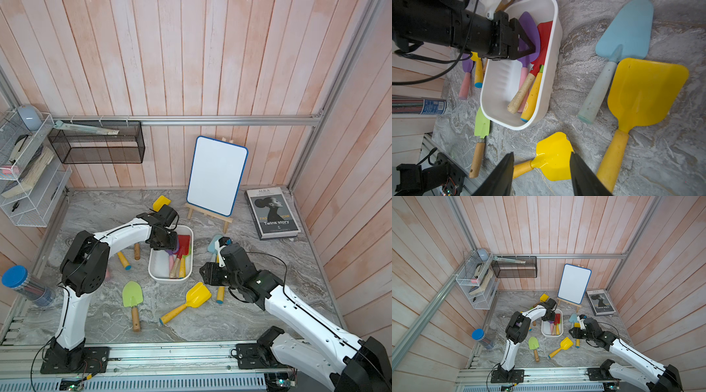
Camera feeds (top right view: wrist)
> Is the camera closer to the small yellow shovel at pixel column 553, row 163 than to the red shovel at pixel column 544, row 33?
yes
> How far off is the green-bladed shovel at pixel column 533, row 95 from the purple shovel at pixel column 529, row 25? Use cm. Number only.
16
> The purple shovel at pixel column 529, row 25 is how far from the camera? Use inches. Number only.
10
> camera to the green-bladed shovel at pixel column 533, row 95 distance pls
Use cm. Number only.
22
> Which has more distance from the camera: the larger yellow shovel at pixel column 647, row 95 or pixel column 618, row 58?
pixel column 618, row 58
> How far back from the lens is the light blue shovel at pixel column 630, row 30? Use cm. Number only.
18
